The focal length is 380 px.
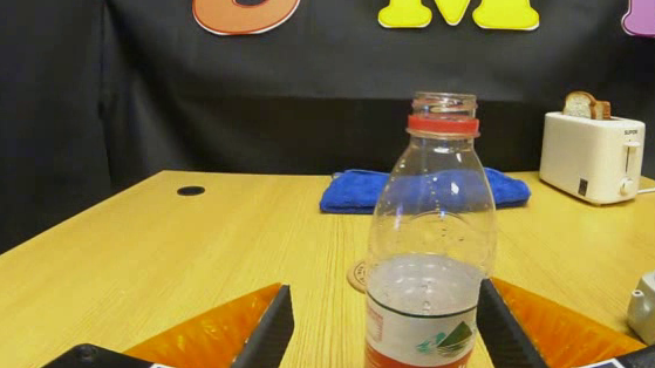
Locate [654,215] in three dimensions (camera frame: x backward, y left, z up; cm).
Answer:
(-42.8, -51.8, -8.3)

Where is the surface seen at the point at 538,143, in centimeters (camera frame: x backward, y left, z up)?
(-69.3, -44.6, 8.8)

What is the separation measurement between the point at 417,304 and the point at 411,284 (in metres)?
0.011

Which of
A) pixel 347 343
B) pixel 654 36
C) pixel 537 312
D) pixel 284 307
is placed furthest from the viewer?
pixel 654 36

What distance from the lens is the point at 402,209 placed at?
0.487 feet

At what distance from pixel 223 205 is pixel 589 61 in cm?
78.6

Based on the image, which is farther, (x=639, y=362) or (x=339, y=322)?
(x=339, y=322)

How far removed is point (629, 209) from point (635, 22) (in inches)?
18.59

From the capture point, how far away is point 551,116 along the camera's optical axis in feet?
2.011

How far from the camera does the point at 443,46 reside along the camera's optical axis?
0.663 m

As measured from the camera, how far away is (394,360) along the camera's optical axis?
0.526 ft

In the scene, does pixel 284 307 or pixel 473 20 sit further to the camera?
pixel 473 20

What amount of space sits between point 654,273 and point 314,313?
295 mm

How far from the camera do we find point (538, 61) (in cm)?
62.1

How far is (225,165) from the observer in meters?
0.824

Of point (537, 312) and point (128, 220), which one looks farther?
point (128, 220)

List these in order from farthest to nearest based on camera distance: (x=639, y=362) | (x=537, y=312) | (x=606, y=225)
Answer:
(x=606, y=225)
(x=537, y=312)
(x=639, y=362)

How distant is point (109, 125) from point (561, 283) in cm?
95.1

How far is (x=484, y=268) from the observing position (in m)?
0.147

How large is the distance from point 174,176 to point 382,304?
71.2 cm

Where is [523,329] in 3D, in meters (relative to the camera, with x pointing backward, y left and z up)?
(-0.104, -0.062, -0.059)

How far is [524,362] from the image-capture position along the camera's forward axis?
89 millimetres

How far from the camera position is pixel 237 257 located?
1.396ft
